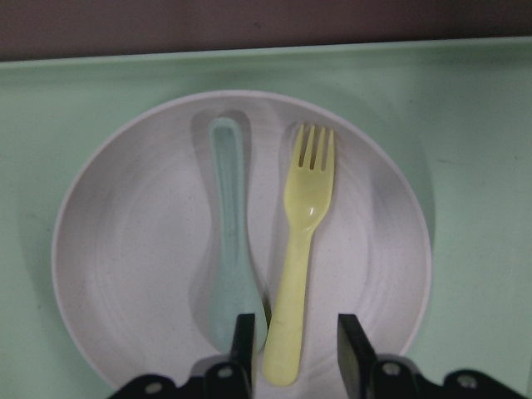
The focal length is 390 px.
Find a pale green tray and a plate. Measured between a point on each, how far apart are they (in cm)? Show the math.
Pale green tray: at (444, 105), depth ≈ 20.6 cm
Plate: at (135, 249), depth ≈ 21.9 cm
Difference in the image plane ≈ 18.7 cm
Depth difference = 21.9 - 20.6 = 1.3 cm
Total distance = sqrt(difference in the image plane^2 + depth difference^2) = sqrt(18.7^2 + 1.3^2) = 18.7 cm
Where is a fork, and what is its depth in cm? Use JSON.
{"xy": [311, 172], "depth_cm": 20.4}
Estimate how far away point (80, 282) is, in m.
0.212
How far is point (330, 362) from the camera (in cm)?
24.5
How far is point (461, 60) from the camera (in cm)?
20.0
